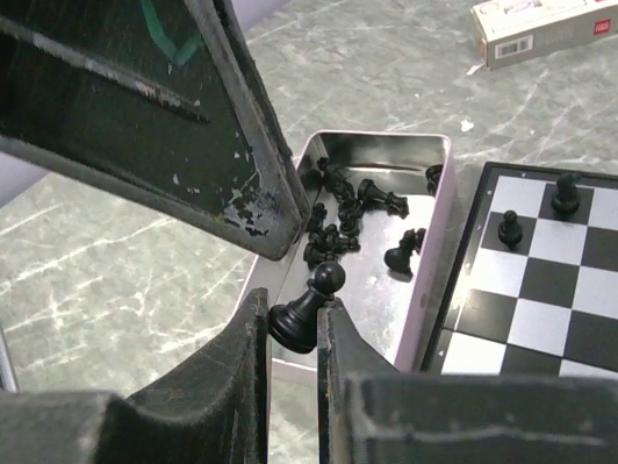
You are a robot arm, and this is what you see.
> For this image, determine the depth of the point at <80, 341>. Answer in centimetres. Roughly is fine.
43 centimetres.
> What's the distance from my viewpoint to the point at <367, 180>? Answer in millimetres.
402 millimetres.
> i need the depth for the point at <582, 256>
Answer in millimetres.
319 millimetres.
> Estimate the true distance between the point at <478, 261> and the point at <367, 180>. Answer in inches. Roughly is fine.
4 inches.
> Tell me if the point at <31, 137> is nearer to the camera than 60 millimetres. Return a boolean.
False
